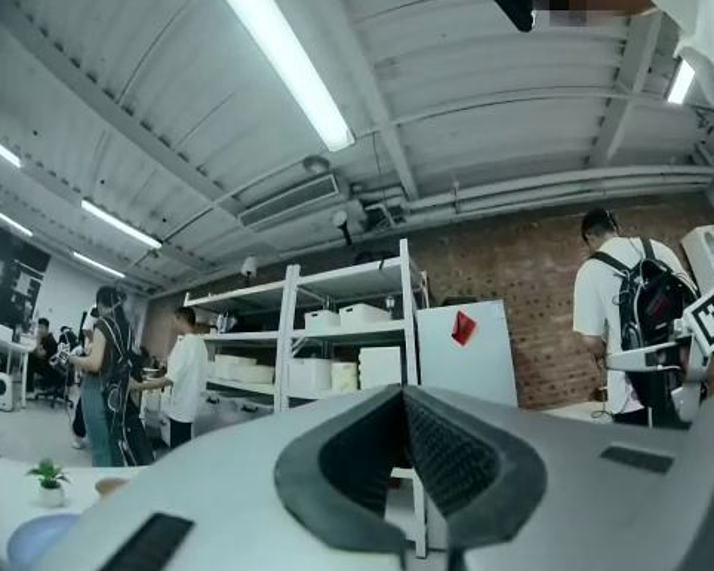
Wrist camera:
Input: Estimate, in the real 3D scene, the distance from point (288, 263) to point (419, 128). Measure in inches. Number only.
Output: 86.3
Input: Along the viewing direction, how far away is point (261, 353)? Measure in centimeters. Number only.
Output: 257.4
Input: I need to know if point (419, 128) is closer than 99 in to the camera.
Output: yes
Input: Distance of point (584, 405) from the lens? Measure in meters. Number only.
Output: 1.014
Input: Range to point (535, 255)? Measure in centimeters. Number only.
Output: 156.9
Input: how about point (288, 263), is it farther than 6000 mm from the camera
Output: no
